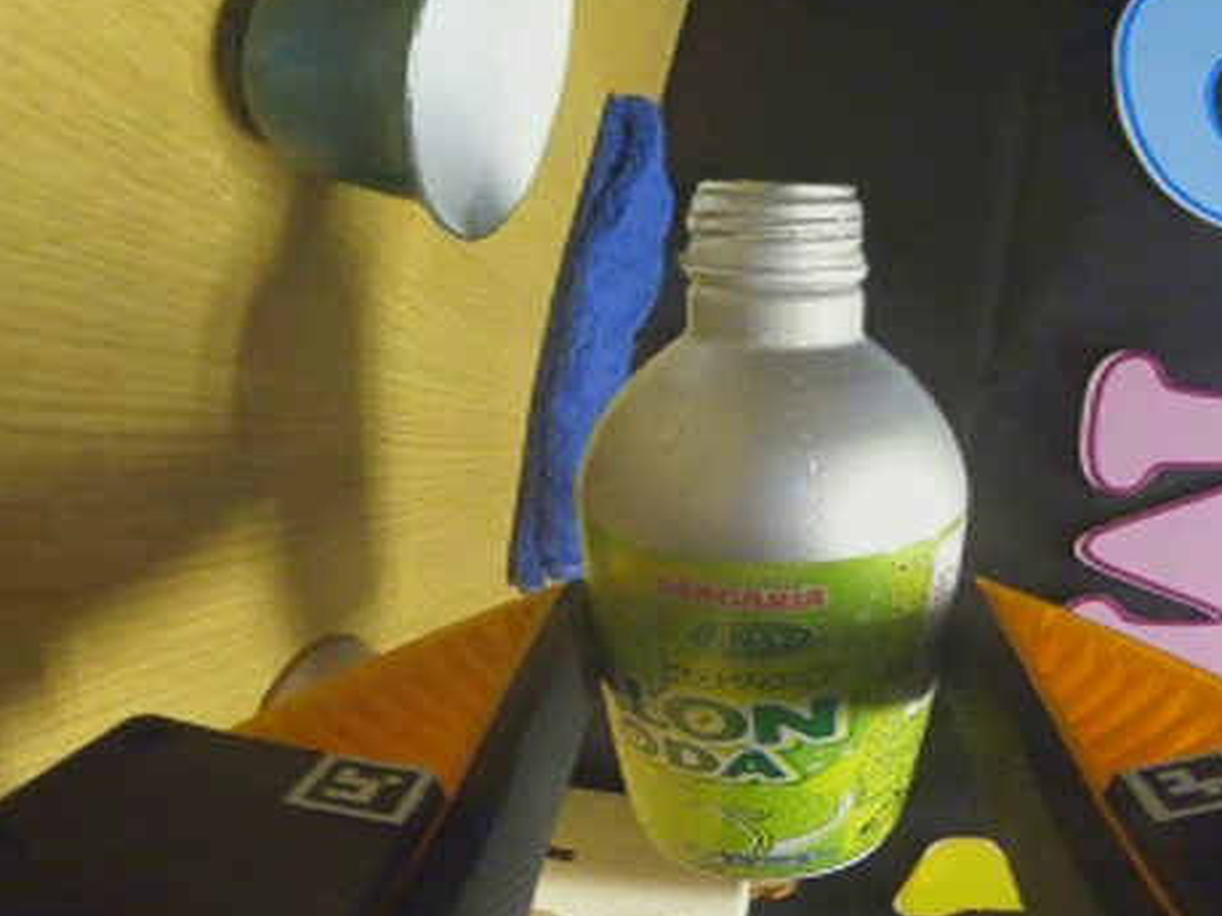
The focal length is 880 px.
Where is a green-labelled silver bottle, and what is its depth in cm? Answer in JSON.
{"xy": [773, 557], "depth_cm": 11.3}
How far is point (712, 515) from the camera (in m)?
0.114
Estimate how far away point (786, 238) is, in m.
0.119
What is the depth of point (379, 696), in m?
0.103
